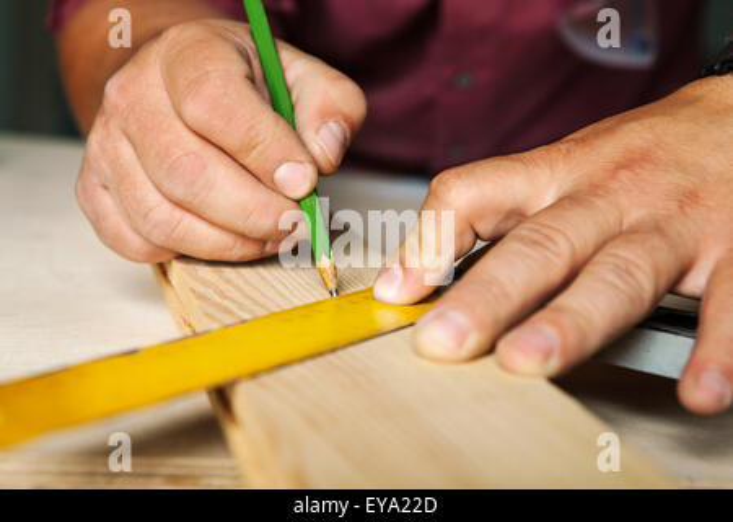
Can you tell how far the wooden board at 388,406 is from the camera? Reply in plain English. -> Its depth is about 30.0 centimeters.
